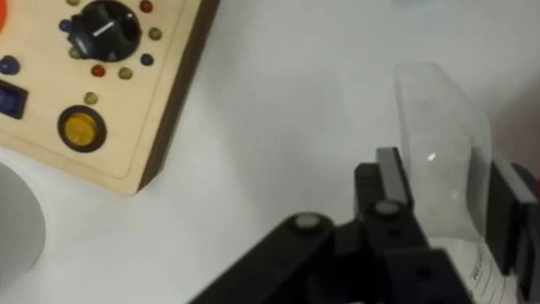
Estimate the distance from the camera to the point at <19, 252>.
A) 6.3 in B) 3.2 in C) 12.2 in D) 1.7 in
C
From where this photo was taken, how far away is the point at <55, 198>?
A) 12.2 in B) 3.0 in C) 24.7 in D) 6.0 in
A
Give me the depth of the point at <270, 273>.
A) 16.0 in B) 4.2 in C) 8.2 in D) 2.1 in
B
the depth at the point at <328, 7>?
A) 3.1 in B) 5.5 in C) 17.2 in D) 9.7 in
D
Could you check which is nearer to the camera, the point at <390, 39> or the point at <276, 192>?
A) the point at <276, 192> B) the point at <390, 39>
B
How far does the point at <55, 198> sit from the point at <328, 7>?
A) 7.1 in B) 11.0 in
A
